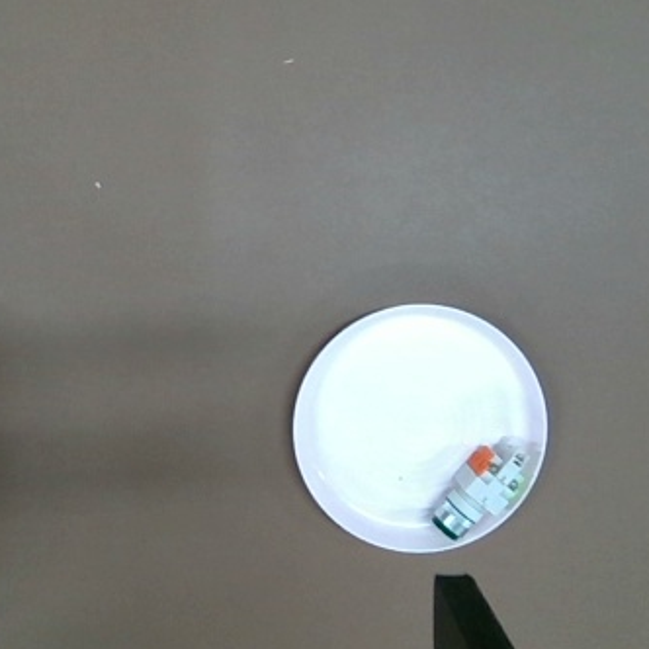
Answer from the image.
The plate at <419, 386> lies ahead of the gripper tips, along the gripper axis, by 395 mm.
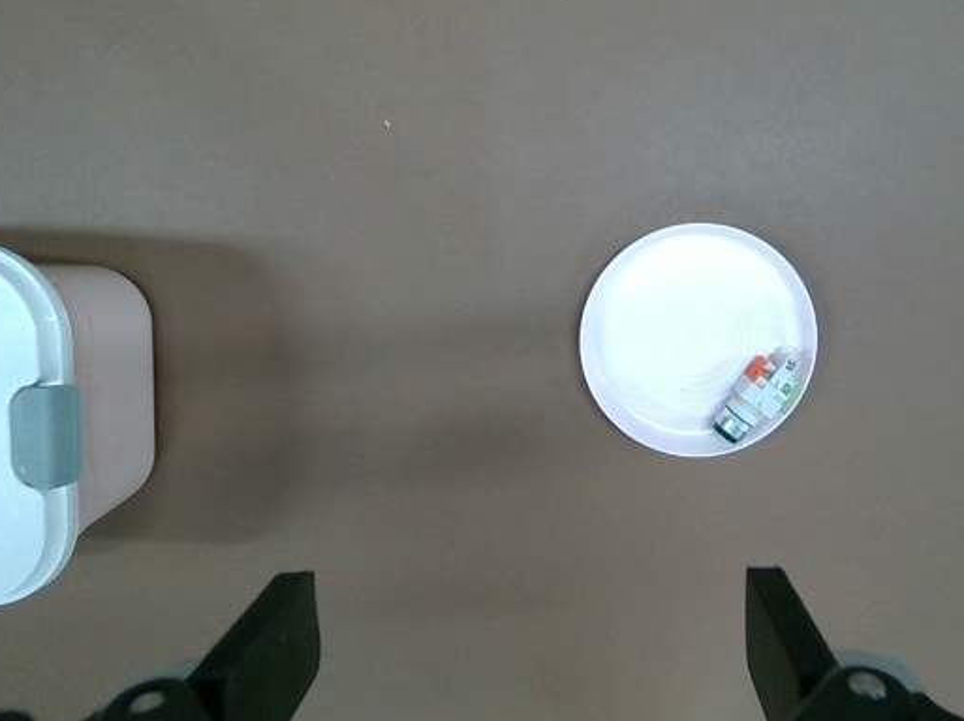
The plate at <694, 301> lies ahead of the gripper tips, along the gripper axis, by 416 mm.
